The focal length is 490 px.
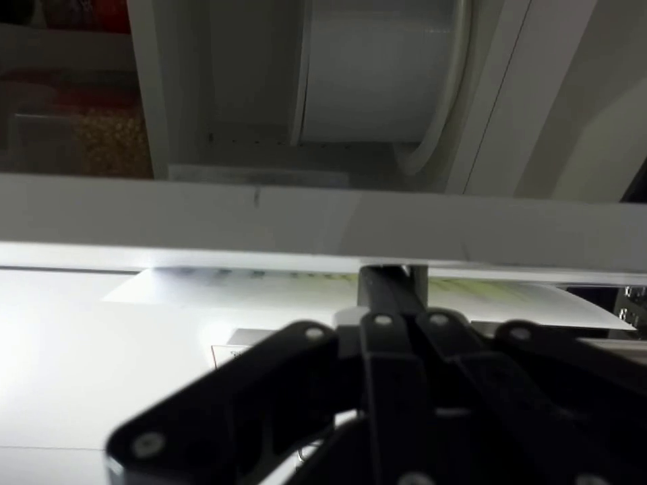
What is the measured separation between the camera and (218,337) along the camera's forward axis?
58.1 cm

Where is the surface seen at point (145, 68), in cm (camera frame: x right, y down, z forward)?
(-14.5, -14.3, 39.6)

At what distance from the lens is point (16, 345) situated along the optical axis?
1.891ft

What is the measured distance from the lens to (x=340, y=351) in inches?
4.87

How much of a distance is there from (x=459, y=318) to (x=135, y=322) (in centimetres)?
50.3

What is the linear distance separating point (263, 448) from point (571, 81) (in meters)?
0.800

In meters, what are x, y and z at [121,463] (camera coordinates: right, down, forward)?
(-0.033, 0.036, 0.078)

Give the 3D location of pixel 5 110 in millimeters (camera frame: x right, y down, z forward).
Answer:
(-305, -126, 454)

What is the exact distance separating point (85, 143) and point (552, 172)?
2.349 ft

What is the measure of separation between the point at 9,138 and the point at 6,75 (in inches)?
3.85

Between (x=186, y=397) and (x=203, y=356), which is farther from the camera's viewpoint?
(x=203, y=356)

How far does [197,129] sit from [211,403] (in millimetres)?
522

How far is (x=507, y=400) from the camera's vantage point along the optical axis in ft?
0.303

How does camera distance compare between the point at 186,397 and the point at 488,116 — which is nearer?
the point at 186,397

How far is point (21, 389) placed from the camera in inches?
24.96

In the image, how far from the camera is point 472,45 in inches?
16.30

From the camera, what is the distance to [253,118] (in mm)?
696

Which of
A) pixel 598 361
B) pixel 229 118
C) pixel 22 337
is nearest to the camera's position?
pixel 598 361

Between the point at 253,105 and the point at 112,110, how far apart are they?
0.274m

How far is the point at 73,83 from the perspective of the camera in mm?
488

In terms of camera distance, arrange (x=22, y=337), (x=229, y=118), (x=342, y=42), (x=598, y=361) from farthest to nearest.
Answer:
1. (x=229, y=118)
2. (x=22, y=337)
3. (x=342, y=42)
4. (x=598, y=361)

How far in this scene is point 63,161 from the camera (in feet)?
1.490
